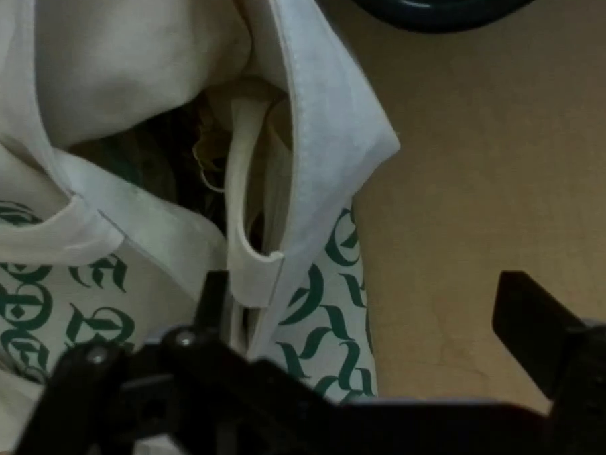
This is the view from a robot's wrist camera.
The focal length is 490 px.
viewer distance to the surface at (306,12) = 166 millimeters
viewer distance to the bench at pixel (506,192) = 290 millimeters
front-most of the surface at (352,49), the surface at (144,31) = The surface at (144,31)
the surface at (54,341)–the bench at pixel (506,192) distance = 270 millimeters
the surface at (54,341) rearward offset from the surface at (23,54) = 115 millimeters
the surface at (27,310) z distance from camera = 272 millimeters
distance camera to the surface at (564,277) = 296 millimeters
